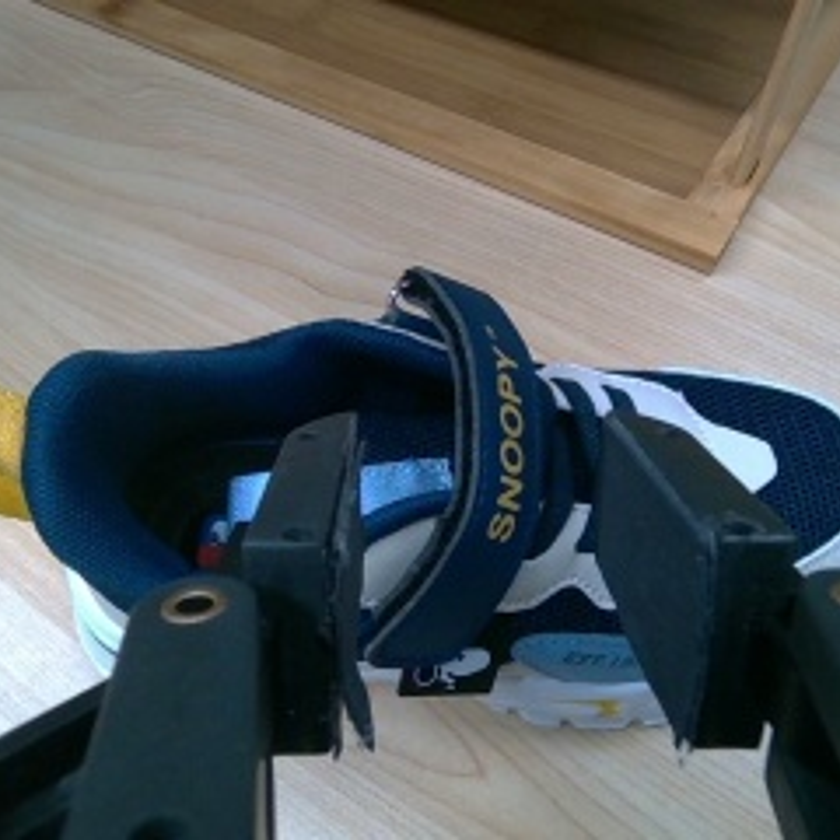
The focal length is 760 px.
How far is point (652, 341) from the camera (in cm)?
26.5
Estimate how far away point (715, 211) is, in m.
0.279
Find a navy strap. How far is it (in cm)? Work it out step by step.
Location: (432, 617)
Endpoints: (445, 654), (477, 291)
Apparent size = sqrt((477 - 445)^2 + (654 - 291)^2) = 364 px
Physical size: about 7.7 cm
Distance from the camera = focal length * physical size / apparent size = 760 * 7.7 / 364 = 16.1 cm
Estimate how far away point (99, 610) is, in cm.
18.4
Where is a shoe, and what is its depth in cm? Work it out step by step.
Location: (155, 428)
Endpoints: (430, 692), (479, 296)
Apparent size = sqrt((479 - 430)^2 + (692 - 296)^2) = 399 px
Physical size: about 8.7 cm
Distance from the camera = focal length * physical size / apparent size = 760 * 8.7 / 399 = 16.6 cm
